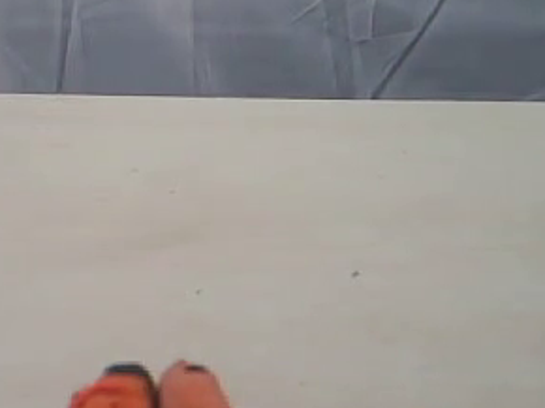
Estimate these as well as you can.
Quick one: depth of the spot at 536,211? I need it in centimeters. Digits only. 56.4
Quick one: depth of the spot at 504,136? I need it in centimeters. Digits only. 65.0
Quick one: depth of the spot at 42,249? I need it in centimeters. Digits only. 49.8
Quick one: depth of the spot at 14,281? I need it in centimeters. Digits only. 47.1
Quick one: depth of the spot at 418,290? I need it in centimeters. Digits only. 48.7
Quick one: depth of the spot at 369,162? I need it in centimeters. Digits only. 60.8
